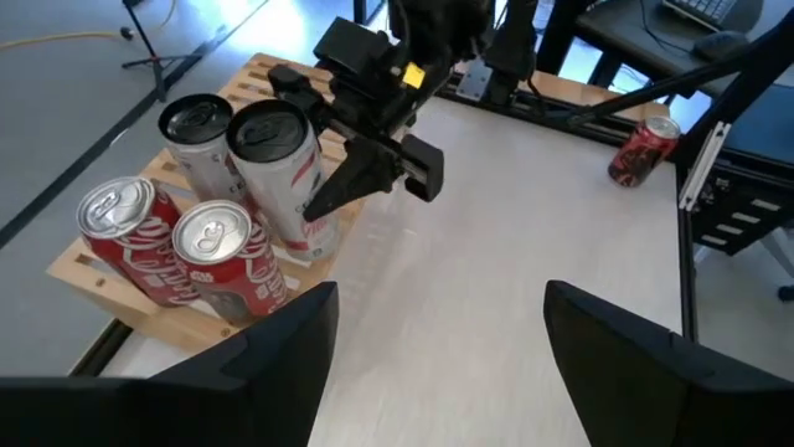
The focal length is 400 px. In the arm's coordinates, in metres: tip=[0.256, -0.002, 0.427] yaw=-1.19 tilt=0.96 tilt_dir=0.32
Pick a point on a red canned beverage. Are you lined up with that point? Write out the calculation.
Red canned beverage: pixel (221, 241)
Spot straight below the gripper: below the picture
Error right in the picture ~ -0.123 m
Error up in the picture ~ 0.105 m
Picture right, in the arm's axes = (cos(yaw), sin(yaw)) = (cos(-1.19), sin(-1.19)) = (0.372, -0.928)
Picture up, in the arm's axes = (-sin(yaw), cos(yaw)) = (0.928, 0.372)
Move = error right * picture right + error up * picture up = -0.123 * (0.372, -0.928) + 0.105 * (0.928, 0.372) = (0.052, 0.153) m
Target = tip + move = (0.256, -0.002) + (0.052, 0.153) = (0.308, 0.151) m
Length of the move = sqrt(0.052**2 + 0.153**2) = 0.162 m
Lined up (within 0.02 m)? 0.162 >= 0.02, so no
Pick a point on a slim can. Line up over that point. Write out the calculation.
Slim can: pixel (274, 144)
Spot straight below the gripper: below the picture
Error right in the picture ~ -0.091 m
Error up in the picture ~ 0.166 m
Picture right, in the arm's axes = (cos(yaw), sin(yaw)) = (cos(-1.19), sin(-1.19)) = (0.372, -0.928)
Picture up, in the arm's axes = (-sin(yaw), cos(yaw)) = (0.928, 0.372)
Move = error right * picture right + error up * picture up = -0.091 * (0.372, -0.928) + 0.166 * (0.928, 0.372) = (0.120, 0.146) m
Target = tip + move = (0.256, -0.002) + (0.120, 0.146) = (0.376, 0.144) m
Length of the move = sqrt(0.120**2 + 0.146**2) = 0.189 m
Already lined up (within 0.02 m)? 0.189 >= 0.02, so no
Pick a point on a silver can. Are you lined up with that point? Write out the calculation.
Silver can: pixel (196, 117)
Spot straight below the gripper: below the picture
Error right in the picture ~ -0.156 m
Error up in the picture ~ 0.195 m
Picture right, in the arm's axes = (cos(yaw), sin(yaw)) = (cos(-1.19), sin(-1.19)) = (0.372, -0.928)
Picture up, in the arm's axes = (-sin(yaw), cos(yaw)) = (0.928, 0.372)
Move = error right * picture right + error up * picture up = -0.156 * (0.372, -0.928) + 0.195 * (0.928, 0.372) = (0.123, 0.217) m
Target = tip + move = (0.256, -0.002) + (0.123, 0.217) = (0.379, 0.215) m
Length of the move = sqrt(0.123**2 + 0.217**2) = 0.249 m
Lined up (within 0.02 m)? 0.249 >= 0.02, so no
